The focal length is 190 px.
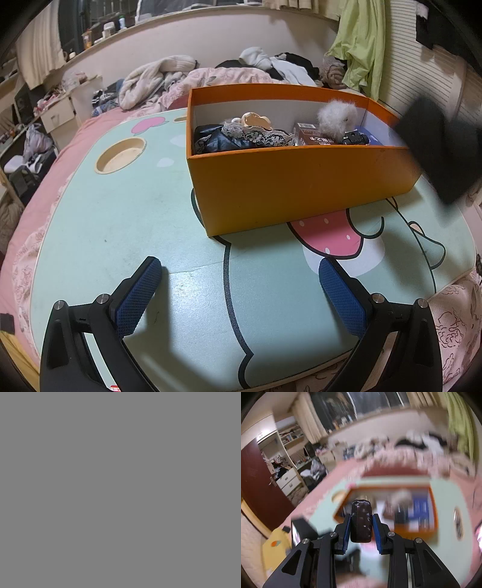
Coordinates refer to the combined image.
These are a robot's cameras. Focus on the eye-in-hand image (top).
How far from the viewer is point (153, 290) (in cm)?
9.3

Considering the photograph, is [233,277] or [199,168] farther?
[233,277]

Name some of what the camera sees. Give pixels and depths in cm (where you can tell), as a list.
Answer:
- grey fluffy ball (337,116): 16.1 cm
- pale green cartoon table (127,211): 14.2 cm
- pink bedspread (42,205)
- brown packet (310,136): 17.7 cm
- orange box (301,178): 10.0 cm

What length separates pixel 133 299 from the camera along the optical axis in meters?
0.07

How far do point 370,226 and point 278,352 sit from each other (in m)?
0.12

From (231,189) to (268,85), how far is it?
142 mm

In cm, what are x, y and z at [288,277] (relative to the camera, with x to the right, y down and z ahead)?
(3.0, 4.6, 10.9)

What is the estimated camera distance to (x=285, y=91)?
6.93 inches

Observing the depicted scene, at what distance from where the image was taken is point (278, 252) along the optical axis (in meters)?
0.12

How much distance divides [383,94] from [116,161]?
118.2cm

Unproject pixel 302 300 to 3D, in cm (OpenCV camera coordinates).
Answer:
(3.8, 5.9, 9.9)

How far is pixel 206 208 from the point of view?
0.10m

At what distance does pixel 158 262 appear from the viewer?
0.10m

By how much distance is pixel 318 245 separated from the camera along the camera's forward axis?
12.4 cm

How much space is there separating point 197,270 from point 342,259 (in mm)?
101

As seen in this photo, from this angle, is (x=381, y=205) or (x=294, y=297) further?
(x=381, y=205)

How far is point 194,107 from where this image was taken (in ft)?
0.55

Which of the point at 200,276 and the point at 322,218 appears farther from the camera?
the point at 322,218
